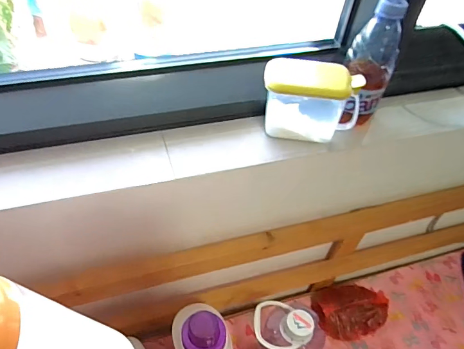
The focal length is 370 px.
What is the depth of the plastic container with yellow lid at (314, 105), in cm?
50.4
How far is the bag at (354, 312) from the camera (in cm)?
80.2
